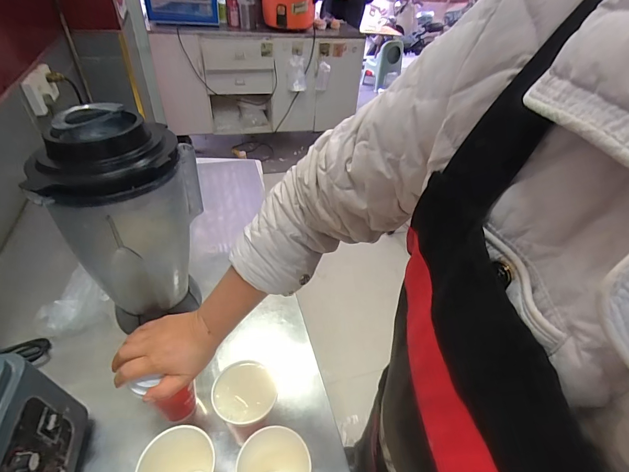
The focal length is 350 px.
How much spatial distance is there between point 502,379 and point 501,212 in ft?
0.28

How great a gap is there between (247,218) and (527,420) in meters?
0.94

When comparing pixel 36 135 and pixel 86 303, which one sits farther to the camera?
pixel 36 135

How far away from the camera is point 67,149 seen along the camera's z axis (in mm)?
404

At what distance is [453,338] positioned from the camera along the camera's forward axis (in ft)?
0.62

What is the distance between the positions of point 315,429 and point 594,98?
1.855 ft

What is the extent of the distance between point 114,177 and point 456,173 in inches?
15.22

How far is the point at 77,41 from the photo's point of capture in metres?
1.45

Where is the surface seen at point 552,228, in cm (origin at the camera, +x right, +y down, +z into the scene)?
(10.8, -0.3, 15.7)

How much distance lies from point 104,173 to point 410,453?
1.369 ft

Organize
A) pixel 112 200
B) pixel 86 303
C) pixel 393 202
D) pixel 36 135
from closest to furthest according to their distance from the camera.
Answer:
pixel 393 202
pixel 112 200
pixel 86 303
pixel 36 135

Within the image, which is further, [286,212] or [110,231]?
[110,231]

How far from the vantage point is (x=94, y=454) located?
485 millimetres

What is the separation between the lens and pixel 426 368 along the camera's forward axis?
0.671ft

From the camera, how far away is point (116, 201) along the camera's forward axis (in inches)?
16.70

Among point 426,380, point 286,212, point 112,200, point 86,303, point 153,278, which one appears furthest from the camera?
point 86,303

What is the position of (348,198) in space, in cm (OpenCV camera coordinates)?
(2.9, -3.2, 29.7)

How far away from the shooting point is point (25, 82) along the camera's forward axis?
1.00m

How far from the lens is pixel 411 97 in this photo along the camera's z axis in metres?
0.22

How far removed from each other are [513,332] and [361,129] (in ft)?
0.61

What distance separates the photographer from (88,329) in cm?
62.8

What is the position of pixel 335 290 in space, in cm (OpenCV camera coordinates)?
(9.4, 24.1, 154.3)

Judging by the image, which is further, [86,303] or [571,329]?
[86,303]
